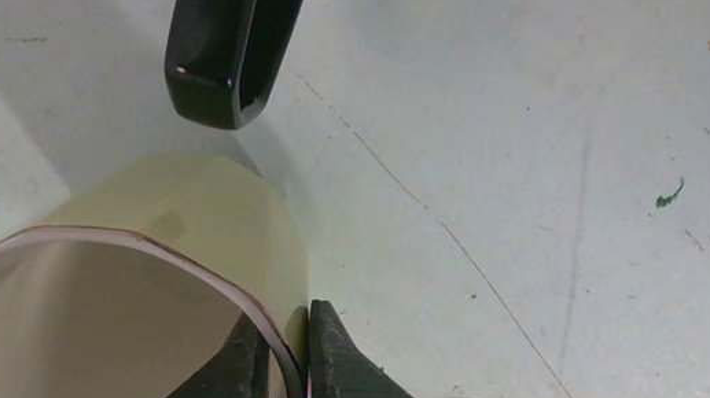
Query: With the picture turned half a revolution, where would the gripper lie relative to the mug seen at (x=76, y=320), right or left? Format: JSON
Result: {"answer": "left"}
Query: Scanning the gripper right-to-left across the camera view, does it line up with the mug seen at (x=76, y=320) after or before crossing where it is now? Format: JSON
Result: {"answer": "after"}
